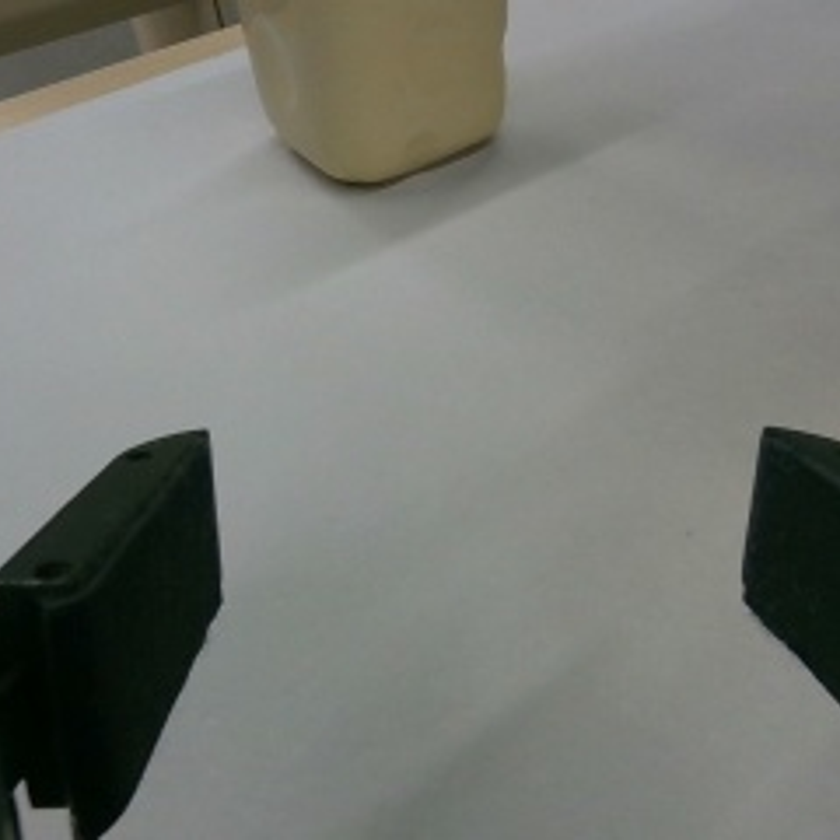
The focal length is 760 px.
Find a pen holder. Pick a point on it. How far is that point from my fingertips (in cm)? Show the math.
Where the fingertips would meet: pixel (484, 470), depth ≈ 11.4 cm
Pen holder: pixel (379, 78), depth ≈ 26.3 cm
Ahead = object depth - fingertip depth = 26.3 - 11.4 = 14.9 cm
Right of the fingertips ≈ -2.4 cm
Down from the fingertips ≈ -12.6 cm
Straight-line distance = √(ahead² + right² + down²) = √(14.9² + (-2.4)² + (-12.6)²) = 19.7 cm
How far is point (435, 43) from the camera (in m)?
0.26
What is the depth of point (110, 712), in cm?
6.9
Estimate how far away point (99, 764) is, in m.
0.07
